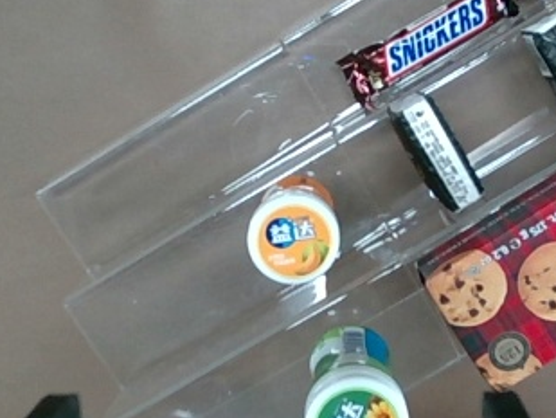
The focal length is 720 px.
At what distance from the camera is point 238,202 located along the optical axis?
22.91 inches

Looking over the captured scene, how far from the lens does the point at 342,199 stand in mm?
593

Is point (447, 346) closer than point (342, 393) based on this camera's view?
No

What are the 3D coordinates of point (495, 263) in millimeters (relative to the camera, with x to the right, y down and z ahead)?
(126, 32, 407)

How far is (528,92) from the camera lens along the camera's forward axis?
0.563m

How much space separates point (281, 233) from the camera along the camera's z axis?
39.9cm

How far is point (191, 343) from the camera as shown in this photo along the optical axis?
60.9cm

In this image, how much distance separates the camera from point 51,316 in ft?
2.046

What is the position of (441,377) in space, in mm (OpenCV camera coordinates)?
(140, 143, 611)

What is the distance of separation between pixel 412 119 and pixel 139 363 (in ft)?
1.070

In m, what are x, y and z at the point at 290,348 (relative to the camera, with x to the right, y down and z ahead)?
(0.010, 0.107, 0.562)

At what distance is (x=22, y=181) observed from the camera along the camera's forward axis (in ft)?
1.970

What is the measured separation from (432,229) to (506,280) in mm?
121

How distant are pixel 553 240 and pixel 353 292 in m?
0.133

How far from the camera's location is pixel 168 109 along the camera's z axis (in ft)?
1.900

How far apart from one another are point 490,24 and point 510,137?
0.504ft

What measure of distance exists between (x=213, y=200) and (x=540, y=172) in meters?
0.261

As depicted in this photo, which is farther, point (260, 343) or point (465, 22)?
point (260, 343)

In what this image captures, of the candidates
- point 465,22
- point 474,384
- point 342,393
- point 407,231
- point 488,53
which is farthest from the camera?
point 474,384

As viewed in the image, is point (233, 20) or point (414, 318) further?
point (233, 20)

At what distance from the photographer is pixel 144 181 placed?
23.32 inches

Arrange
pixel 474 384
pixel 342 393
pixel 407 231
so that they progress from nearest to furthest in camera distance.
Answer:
pixel 342 393
pixel 407 231
pixel 474 384

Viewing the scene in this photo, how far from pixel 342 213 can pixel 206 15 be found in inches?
7.71
